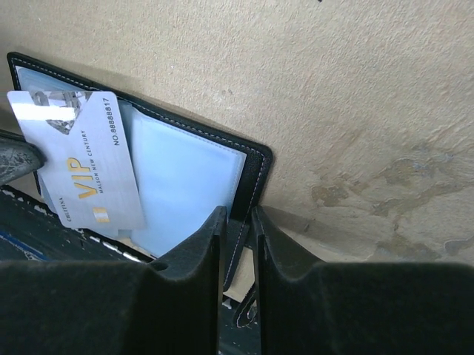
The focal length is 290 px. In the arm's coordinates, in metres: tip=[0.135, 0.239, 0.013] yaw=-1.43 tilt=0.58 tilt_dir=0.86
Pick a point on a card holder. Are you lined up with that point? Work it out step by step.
Card holder: at (193, 168)
Where the gripper would land: (239, 212)
Offset right in the image ≈ -0.024 m
Offset up in the image ≈ 0.023 m
Image right, in the arm's axes = (cos(yaw), sin(yaw)) = (cos(-1.43), sin(-1.43)) = (0.140, -0.990)
Image up, in the arm's axes = (-sin(yaw), cos(yaw)) = (0.990, 0.140)
Move = offset right * image right + offset up * image up = -0.024 * (0.140, -0.990) + 0.023 * (0.990, 0.140) = (0.019, 0.027) m
Goal = tip + move = (0.135, 0.239) + (0.019, 0.027) = (0.154, 0.266) m
Distance to move = sqrt(0.019^2 + 0.027^2) = 0.033 m
Lined up (within 0.02 m)? 0.033 >= 0.02, so no
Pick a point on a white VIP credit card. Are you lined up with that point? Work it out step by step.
White VIP credit card: at (75, 126)
Where the gripper would land: (239, 212)
Offset right in the image ≈ -0.083 m
Offset up in the image ≈ 0.042 m
Image right, in the arm's axes = (cos(yaw), sin(yaw)) = (cos(-1.43), sin(-1.43)) = (0.140, -0.990)
Image up, in the arm's axes = (-sin(yaw), cos(yaw)) = (0.990, 0.140)
Move = offset right * image right + offset up * image up = -0.083 * (0.140, -0.990) + 0.042 * (0.990, 0.140) = (0.030, 0.088) m
Goal = tip + move = (0.135, 0.239) + (0.030, 0.088) = (0.165, 0.327) m
Distance to move = sqrt(0.030^2 + 0.088^2) = 0.093 m
Lined up (within 0.02 m)? 0.093 >= 0.02, so no
